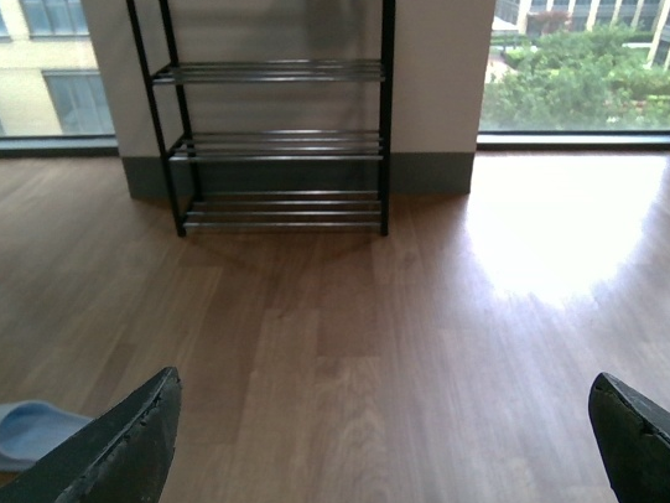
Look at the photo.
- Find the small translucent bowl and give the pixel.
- I'd need a view that shows the small translucent bowl, and this one doesn't.
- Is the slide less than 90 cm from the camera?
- yes
